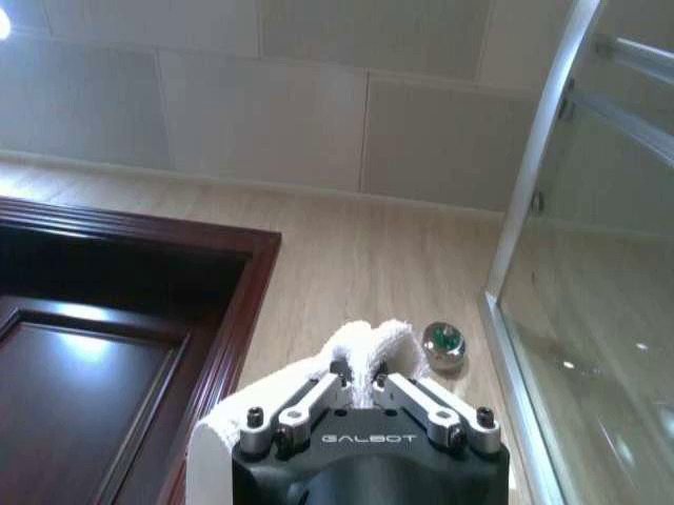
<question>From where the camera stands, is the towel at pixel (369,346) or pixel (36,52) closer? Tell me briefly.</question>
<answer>It looks like the towel at pixel (369,346) is nearer.</answer>
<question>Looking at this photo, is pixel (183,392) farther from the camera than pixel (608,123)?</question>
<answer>Yep</answer>
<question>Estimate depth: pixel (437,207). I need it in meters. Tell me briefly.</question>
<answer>That's 1.098 m.</answer>
